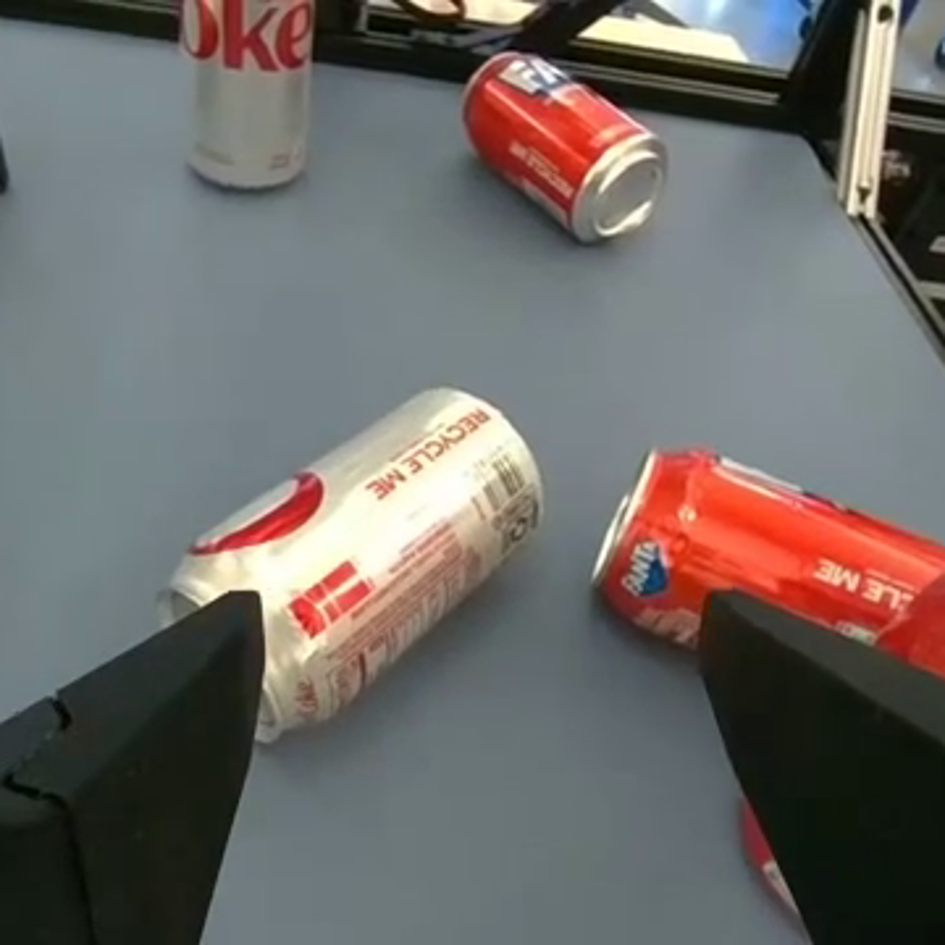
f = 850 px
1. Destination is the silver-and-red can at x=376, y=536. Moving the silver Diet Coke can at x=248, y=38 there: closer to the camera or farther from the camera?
closer
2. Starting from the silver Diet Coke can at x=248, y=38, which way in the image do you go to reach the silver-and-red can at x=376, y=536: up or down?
down
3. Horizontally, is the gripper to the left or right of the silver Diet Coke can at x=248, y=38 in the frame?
right
